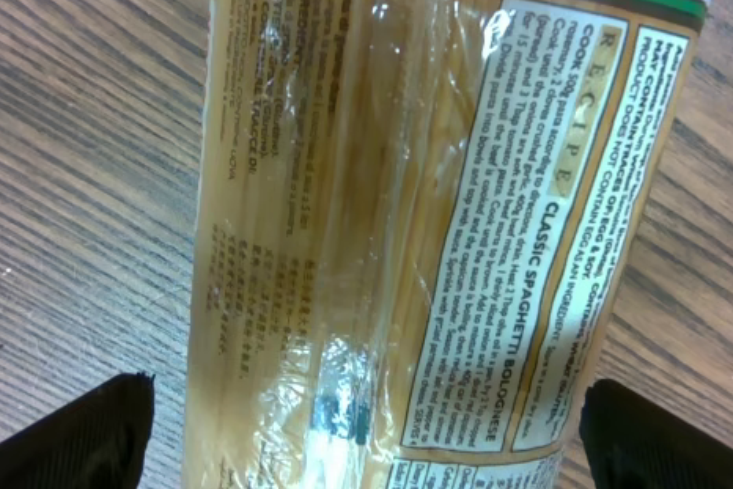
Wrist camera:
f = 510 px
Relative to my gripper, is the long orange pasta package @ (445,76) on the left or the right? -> Should be right.
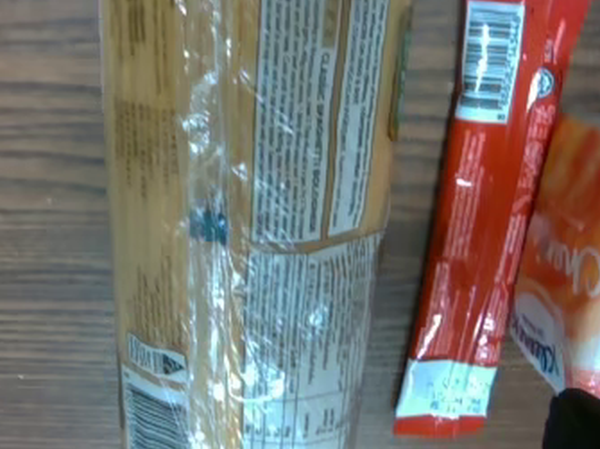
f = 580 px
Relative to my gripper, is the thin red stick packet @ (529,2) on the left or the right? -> Should be right.
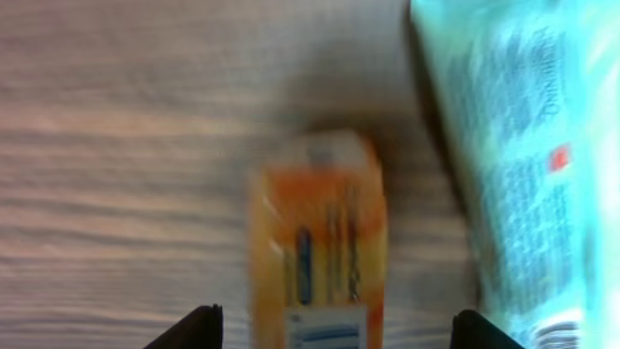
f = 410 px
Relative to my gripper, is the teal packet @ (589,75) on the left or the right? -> Should be right.
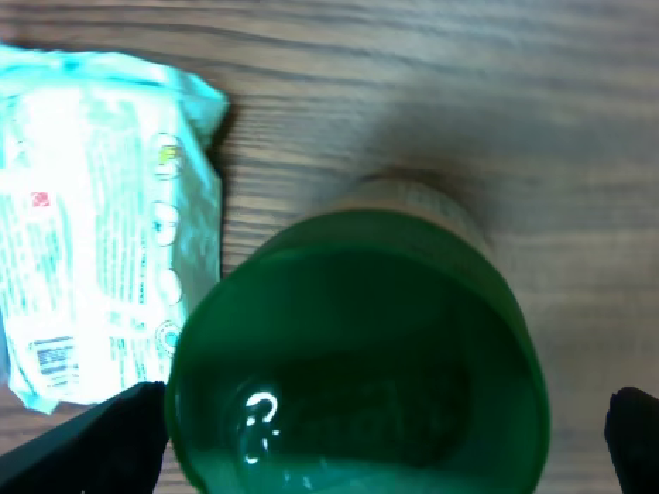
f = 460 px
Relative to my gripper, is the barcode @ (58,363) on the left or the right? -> Should be left.
